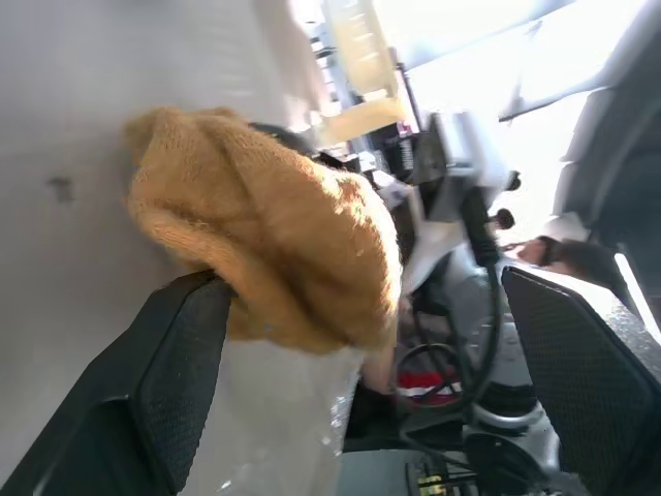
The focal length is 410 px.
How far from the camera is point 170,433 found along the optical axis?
0.215ft

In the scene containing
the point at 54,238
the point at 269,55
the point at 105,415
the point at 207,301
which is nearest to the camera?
the point at 105,415

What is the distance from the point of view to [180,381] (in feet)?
0.227

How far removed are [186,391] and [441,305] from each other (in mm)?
190

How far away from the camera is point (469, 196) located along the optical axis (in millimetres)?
172

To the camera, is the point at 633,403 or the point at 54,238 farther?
the point at 54,238

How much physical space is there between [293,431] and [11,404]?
0.445ft

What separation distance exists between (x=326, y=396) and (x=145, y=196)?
0.188m

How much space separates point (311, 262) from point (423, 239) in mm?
119

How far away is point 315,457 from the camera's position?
21.1 centimetres

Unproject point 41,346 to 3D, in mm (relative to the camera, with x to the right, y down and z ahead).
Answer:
(-68, 22, 94)

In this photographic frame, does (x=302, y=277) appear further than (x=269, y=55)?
No

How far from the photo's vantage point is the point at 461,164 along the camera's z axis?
0.547ft

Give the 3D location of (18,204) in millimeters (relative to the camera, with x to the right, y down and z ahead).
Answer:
(-78, -12, 100)

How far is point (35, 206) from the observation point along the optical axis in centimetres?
10.4

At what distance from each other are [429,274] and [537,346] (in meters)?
0.145

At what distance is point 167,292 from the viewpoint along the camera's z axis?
78mm

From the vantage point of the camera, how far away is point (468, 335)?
24.3 centimetres

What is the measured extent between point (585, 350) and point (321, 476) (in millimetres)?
180

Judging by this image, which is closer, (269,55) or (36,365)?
(36,365)

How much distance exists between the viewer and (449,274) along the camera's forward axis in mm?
235

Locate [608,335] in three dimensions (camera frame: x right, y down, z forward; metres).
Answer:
(0.045, 0.014, 0.065)

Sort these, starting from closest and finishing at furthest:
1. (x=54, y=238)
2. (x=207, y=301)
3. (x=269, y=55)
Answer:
(x=207, y=301)
(x=54, y=238)
(x=269, y=55)
